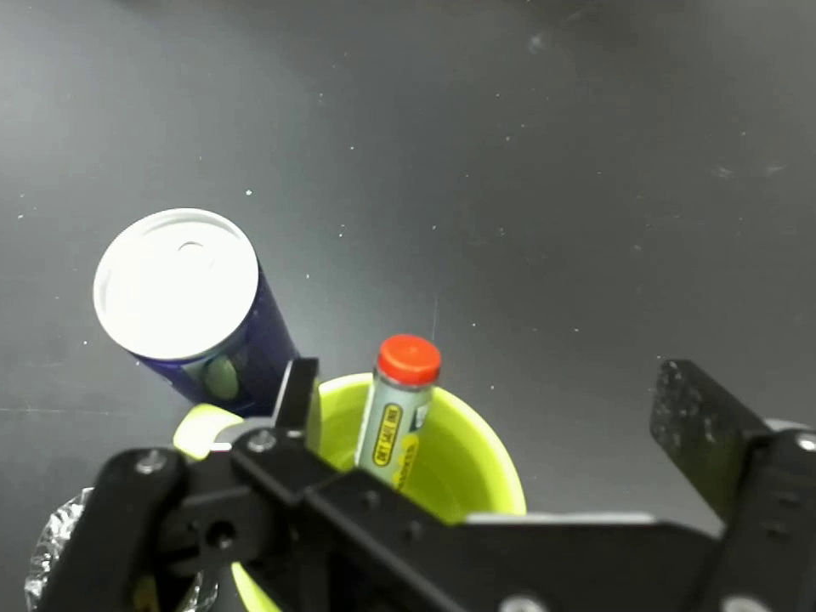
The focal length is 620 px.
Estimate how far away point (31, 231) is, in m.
0.320
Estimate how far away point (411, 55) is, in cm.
36.1
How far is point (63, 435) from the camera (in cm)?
27.9
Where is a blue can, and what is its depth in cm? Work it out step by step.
Position in the image: (188, 311)
Edge pixels: (156, 372), (253, 250)
Size in pixels = sqrt((253 - 156)^2 + (372 - 250)^2) = 156 px
Real size ≈ 4.8 cm
Distance from the camera = focal length * real size / size in pixels = 620 * 4.8 / 156 = 19.1 cm
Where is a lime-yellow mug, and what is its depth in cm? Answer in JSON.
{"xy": [463, 478], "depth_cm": 19.5}
